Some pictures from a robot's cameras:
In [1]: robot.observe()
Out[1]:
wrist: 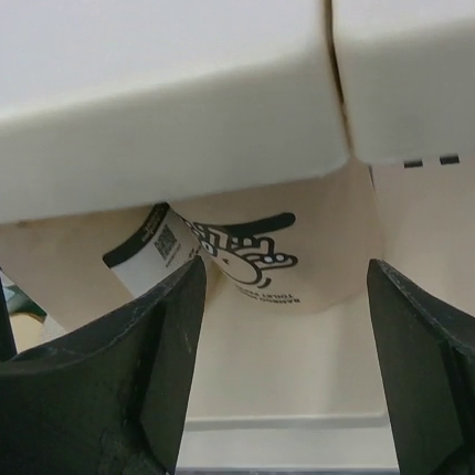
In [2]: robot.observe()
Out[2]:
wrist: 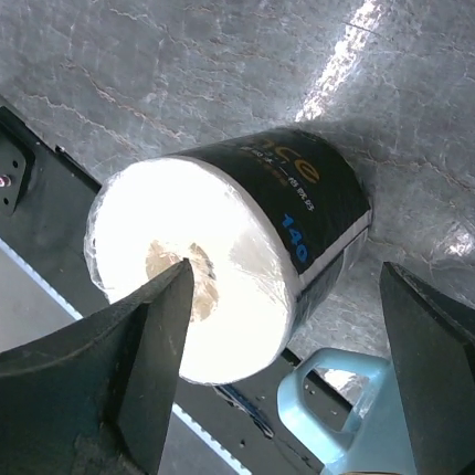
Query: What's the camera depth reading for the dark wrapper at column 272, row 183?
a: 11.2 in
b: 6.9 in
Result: b
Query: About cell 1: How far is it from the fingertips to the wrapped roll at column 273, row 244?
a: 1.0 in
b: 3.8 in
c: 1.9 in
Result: c
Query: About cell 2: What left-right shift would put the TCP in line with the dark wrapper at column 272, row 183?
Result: left by 0.2 in
